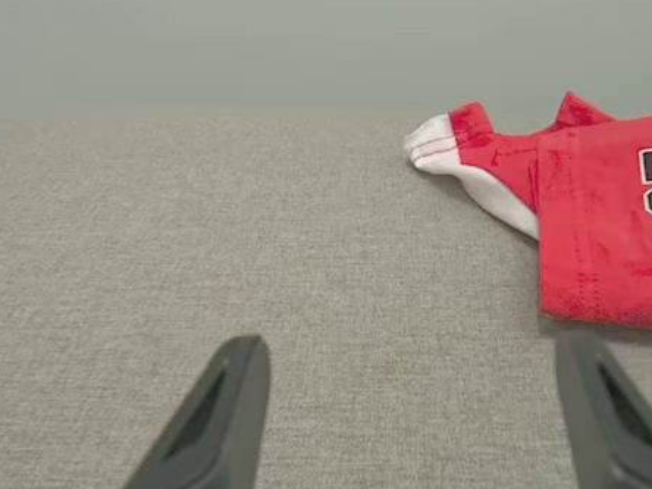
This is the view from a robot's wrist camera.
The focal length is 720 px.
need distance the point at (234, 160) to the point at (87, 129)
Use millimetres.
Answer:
104mm
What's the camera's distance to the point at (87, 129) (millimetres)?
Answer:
427mm
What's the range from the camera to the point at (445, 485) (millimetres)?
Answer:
190mm
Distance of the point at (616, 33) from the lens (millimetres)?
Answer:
668mm
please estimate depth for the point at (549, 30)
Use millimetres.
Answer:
676mm
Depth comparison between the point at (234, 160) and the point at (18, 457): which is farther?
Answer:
The point at (234, 160)
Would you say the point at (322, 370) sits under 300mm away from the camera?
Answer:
Yes
